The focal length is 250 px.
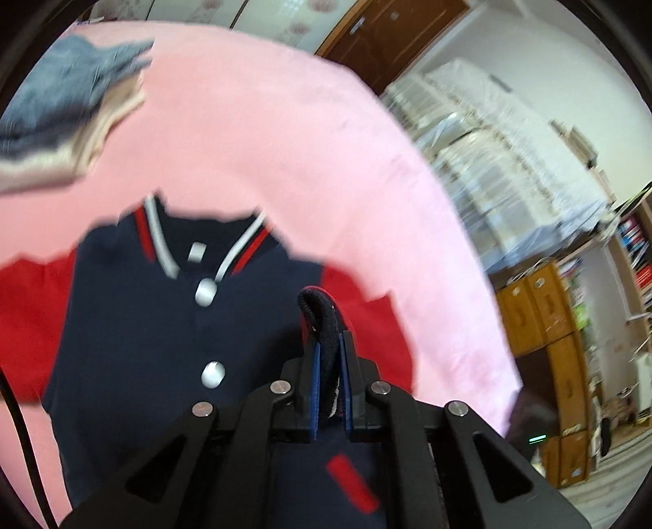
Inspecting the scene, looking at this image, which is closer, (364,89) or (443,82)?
(364,89)

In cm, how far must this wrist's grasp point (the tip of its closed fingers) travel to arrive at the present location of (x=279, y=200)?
21.8

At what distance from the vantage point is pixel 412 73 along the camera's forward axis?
1.327 m

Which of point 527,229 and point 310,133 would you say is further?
point 527,229

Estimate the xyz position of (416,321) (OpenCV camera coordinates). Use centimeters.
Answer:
(12.5, 6.2, 32.3)

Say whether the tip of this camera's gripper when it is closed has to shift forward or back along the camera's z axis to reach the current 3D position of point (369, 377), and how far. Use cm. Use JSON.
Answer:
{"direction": "back", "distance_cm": 4.5}

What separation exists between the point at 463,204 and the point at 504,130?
543 mm

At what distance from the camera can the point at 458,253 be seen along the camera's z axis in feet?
1.670

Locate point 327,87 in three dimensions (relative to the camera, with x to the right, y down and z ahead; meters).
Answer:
(0.007, -0.639, 0.671)

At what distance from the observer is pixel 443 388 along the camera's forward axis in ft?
0.982

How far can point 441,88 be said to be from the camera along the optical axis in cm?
116.6

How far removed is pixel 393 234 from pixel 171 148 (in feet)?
1.146

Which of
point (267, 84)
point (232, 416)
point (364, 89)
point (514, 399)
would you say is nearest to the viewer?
point (232, 416)

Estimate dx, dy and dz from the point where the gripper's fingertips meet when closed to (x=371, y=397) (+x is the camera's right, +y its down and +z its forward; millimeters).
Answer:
(16, 5, -56)

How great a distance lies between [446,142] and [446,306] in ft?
3.762

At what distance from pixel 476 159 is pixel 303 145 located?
102.9 cm

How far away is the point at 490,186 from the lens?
92.7cm

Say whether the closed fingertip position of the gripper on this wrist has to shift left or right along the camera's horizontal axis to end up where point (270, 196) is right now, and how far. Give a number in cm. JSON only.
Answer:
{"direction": "left", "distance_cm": 6.6}

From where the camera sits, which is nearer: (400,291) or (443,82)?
(400,291)

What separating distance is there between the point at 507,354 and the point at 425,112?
1.413 metres

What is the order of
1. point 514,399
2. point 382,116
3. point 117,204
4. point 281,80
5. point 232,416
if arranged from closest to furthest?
1. point 232,416
2. point 117,204
3. point 514,399
4. point 281,80
5. point 382,116

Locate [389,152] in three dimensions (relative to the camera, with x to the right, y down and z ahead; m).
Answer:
(0.167, -0.321, 0.580)

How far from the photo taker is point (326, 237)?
310 millimetres

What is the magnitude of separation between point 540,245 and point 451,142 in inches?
27.40

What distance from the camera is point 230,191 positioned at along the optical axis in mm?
263

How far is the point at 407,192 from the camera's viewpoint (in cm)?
50.4

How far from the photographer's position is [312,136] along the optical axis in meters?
0.422
